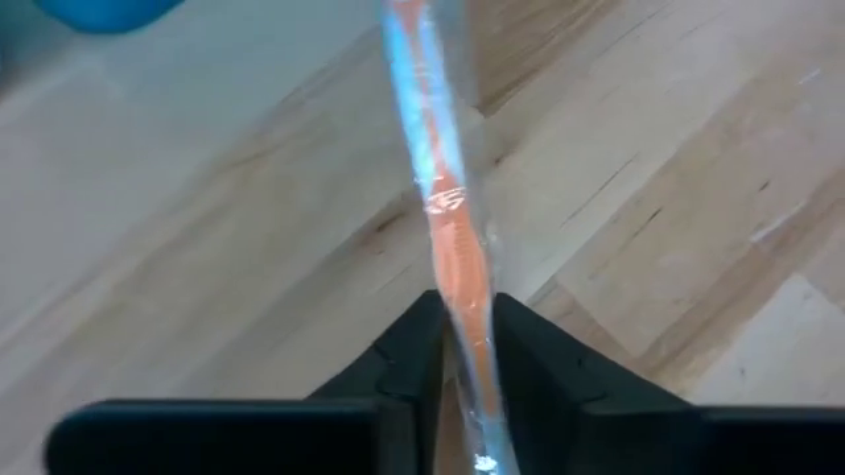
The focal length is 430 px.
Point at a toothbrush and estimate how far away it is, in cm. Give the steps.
Pixel: (415, 53)
Endpoints: (432, 240), (475, 231)
Size in the image = √((475 - 432)² + (240 - 231)²) = 44 px
Actual size ≈ 1.0 cm
Distance = focal length · actual size / size in the image = 430 · 1.0 / 44 = 9.8 cm
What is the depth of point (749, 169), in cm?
11.1
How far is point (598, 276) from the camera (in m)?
0.10
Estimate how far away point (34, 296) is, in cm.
9.7
